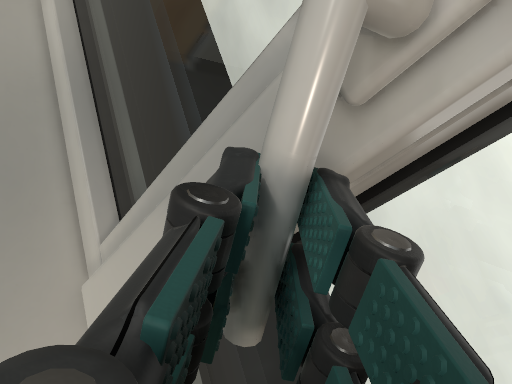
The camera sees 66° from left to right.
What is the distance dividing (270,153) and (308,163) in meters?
0.01

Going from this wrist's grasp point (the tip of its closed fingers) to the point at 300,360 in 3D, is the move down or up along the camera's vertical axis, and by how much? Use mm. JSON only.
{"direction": "down", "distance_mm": 28}

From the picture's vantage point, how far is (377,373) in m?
0.07

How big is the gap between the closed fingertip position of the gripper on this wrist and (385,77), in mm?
70

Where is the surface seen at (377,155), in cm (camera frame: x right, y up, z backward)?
(4.7, 1.4, -15.3)

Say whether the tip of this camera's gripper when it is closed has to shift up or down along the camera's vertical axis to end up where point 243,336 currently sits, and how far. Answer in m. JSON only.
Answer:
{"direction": "down", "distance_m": 0.032}

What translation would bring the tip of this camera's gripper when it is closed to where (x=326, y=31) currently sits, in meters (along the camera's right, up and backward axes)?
(0.014, 0.059, 0.025)

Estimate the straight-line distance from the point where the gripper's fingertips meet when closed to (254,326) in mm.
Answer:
29

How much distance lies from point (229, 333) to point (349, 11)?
0.11 metres

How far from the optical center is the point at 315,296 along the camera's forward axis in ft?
0.38

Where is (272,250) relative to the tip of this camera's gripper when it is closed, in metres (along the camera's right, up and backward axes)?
(0.001, 0.000, 0.004)

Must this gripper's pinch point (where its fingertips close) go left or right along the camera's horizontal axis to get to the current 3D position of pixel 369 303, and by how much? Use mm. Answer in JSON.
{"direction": "right", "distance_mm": 19}

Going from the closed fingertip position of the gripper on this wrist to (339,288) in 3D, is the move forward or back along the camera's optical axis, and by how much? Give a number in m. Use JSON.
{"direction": "back", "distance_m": 0.034}

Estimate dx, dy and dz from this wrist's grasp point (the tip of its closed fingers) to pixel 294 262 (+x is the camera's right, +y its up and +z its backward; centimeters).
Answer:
(0.9, -0.6, -0.6)

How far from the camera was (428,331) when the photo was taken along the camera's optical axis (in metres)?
0.06

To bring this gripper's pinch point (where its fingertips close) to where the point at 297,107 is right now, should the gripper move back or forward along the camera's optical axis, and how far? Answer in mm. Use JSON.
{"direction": "back", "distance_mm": 19}

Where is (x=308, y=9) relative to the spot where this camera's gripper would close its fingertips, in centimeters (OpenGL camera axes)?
(1.0, 6.6, 2.4)

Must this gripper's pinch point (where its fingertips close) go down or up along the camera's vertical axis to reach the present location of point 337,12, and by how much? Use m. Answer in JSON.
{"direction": "up", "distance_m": 0.064}

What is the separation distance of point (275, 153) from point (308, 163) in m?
0.01

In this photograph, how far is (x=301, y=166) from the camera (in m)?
0.12
